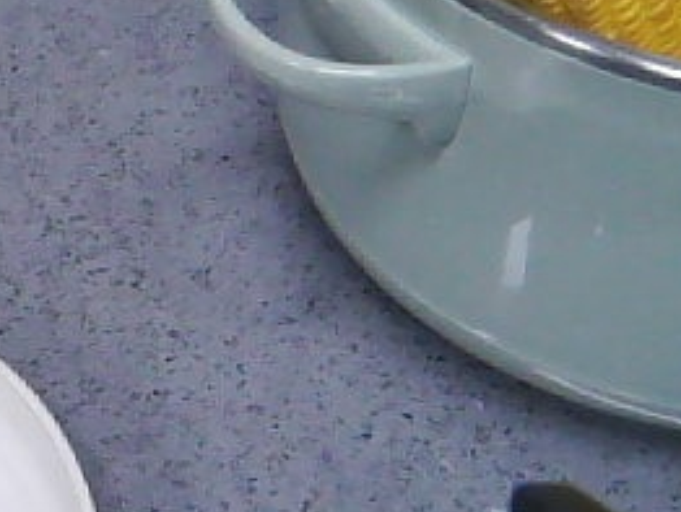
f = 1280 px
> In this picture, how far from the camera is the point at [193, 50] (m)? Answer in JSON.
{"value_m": 0.465}
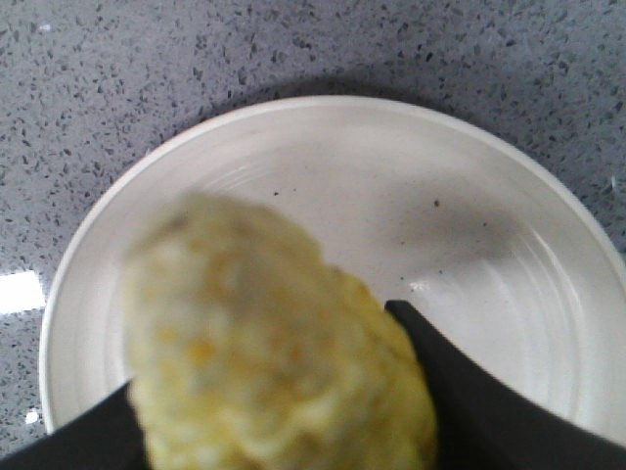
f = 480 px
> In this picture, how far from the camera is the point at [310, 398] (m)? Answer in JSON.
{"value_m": 0.068}
